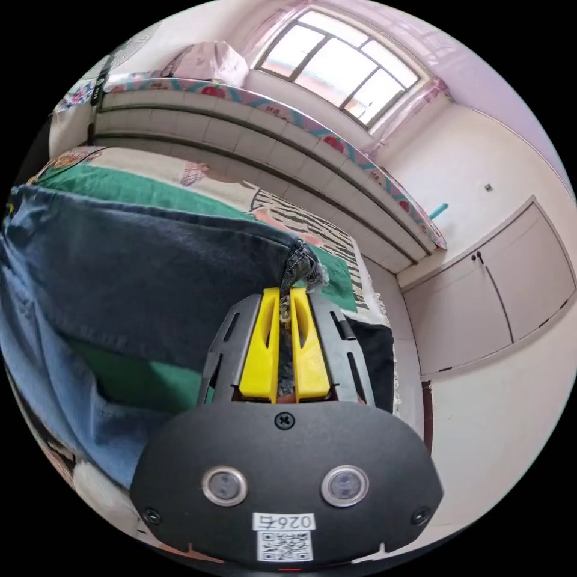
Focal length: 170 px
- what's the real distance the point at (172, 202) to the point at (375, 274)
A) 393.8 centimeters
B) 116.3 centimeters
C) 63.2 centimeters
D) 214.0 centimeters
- D)
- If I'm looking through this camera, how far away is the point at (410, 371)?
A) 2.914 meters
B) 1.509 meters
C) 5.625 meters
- B)
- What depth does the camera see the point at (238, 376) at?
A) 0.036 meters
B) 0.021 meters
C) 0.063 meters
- C)
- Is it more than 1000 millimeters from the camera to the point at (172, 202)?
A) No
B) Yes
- A)
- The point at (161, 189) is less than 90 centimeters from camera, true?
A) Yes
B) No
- A)
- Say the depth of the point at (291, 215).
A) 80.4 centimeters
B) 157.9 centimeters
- A)
